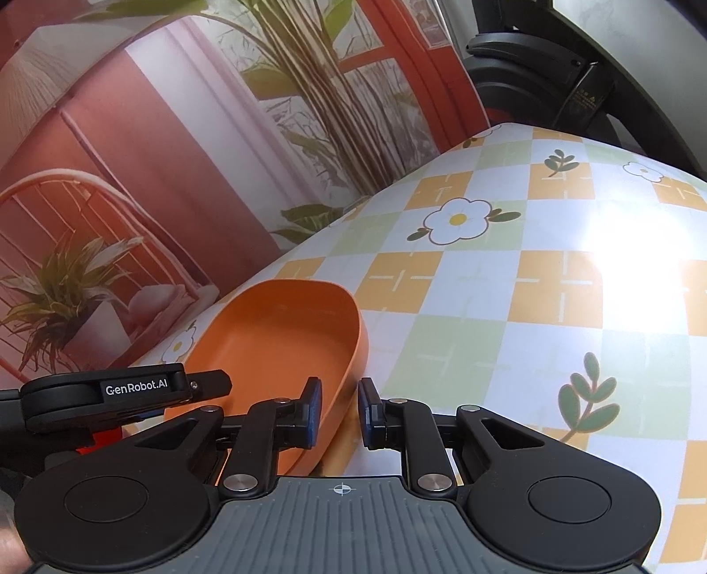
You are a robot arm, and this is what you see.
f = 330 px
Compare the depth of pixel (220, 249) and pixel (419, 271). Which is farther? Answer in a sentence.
That would be pixel (220, 249).
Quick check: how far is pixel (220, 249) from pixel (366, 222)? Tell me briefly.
Somewhere around 0.246 meters.
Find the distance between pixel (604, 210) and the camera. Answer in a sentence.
It's about 0.169 meters away.
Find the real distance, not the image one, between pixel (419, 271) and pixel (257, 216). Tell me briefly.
approx 0.295 meters
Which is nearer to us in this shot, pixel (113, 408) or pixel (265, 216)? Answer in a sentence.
Pixel (113, 408) is closer to the camera.
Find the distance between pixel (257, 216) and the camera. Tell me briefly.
Approximately 0.443 meters.
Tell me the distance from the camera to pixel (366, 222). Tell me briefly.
0.305 meters or so.
